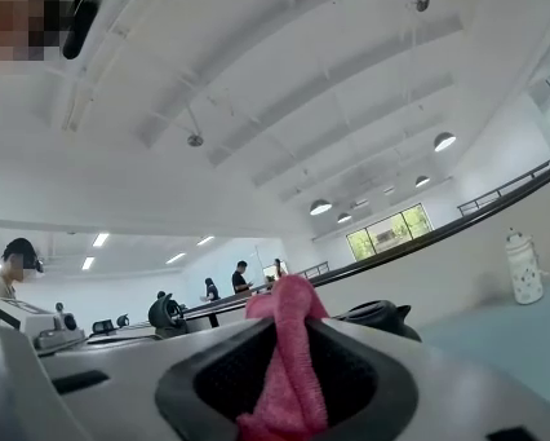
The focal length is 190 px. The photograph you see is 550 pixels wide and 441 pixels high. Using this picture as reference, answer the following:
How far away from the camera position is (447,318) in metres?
0.42

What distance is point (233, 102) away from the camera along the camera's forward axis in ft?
8.94

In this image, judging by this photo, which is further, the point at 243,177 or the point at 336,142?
the point at 243,177

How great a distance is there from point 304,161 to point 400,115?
2.66 m

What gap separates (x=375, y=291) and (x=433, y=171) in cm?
672.9

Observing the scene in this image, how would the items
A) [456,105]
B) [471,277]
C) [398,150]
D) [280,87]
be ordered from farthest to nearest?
1. [398,150]
2. [456,105]
3. [280,87]
4. [471,277]

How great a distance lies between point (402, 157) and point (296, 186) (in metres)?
3.54

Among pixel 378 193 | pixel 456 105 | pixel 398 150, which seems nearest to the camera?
pixel 456 105

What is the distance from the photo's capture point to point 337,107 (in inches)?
134.26

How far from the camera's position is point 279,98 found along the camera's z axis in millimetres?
2941

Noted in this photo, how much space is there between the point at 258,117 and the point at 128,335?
11.597 feet

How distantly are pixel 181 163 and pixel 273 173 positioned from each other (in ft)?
7.22

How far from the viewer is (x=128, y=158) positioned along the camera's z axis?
103.61 inches

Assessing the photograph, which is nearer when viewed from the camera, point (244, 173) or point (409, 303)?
point (409, 303)

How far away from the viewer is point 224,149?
356.3cm

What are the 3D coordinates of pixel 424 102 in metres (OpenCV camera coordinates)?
(3.444, -2.787, 3.369)

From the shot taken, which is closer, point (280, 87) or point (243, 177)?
point (280, 87)

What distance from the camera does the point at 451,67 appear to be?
251.6 cm

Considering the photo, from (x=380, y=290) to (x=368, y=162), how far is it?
5672 millimetres

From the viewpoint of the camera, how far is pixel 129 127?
7.627 ft

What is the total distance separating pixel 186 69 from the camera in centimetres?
193.2

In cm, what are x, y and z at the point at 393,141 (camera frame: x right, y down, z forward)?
(322.6, -219.0, 455.6)

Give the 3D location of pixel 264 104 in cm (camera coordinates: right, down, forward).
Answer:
(-21.0, -193.0, 295.1)
